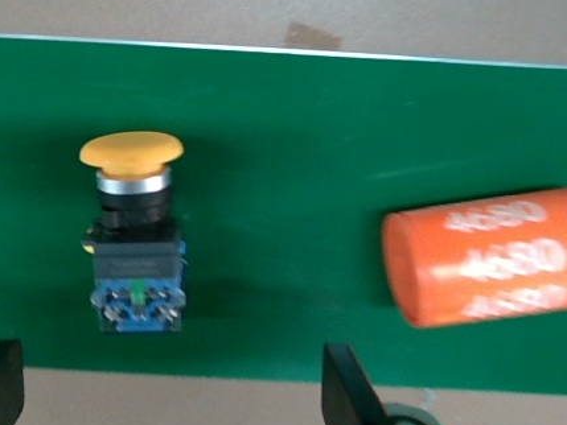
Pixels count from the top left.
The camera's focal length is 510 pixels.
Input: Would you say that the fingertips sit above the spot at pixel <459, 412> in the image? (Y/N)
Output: Y.
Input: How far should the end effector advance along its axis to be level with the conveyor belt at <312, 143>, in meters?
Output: 0.054m.
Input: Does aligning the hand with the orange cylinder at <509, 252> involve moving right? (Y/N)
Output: Y.
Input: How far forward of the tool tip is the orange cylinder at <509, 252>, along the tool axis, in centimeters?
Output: It's 2.7cm.
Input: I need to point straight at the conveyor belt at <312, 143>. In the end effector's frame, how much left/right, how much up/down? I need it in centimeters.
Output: The gripper should go 5.3cm to the right and 6.5cm up.
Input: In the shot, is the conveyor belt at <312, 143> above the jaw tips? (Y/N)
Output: Y.
